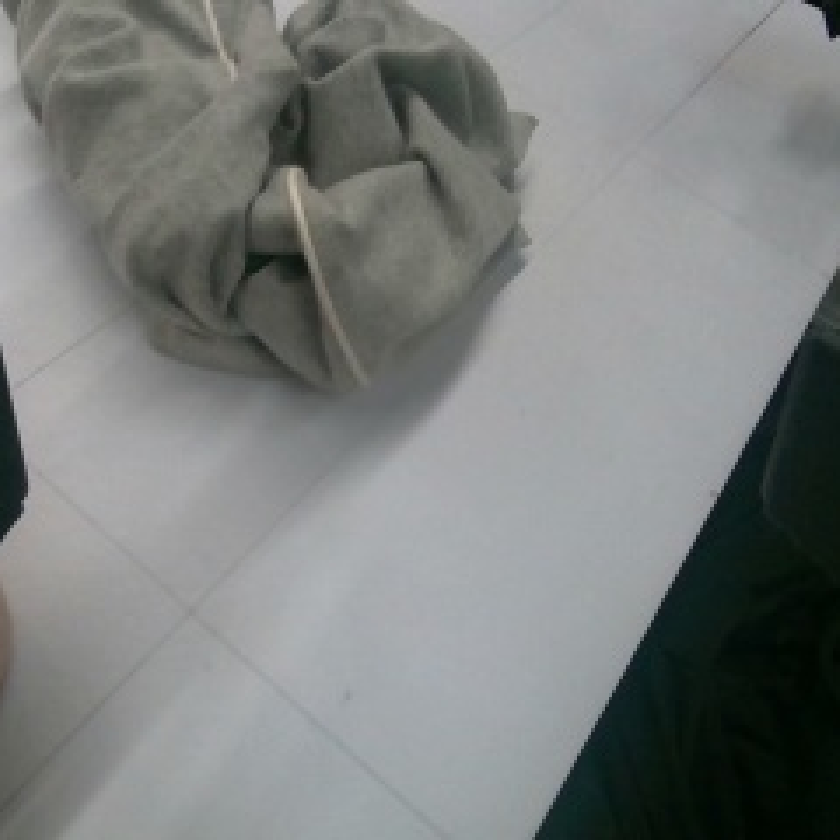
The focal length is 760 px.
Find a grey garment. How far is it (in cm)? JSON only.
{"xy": [257, 183], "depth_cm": 21.1}
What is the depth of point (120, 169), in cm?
22.7
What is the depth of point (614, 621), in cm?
23.2
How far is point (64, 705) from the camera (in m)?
0.19
